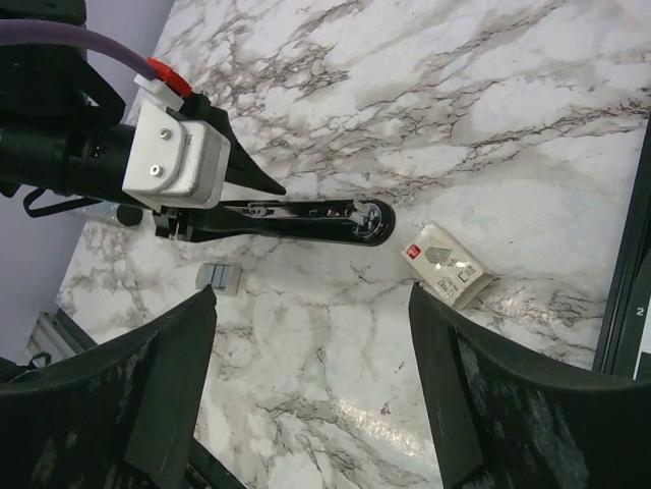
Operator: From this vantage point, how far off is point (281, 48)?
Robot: 48.4 centimeters
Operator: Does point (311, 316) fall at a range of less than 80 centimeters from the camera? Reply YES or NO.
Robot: YES
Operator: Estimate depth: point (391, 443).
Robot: 26.0 centimeters
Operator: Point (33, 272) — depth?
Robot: 71.2 centimeters
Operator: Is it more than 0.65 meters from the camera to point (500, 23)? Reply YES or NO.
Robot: NO
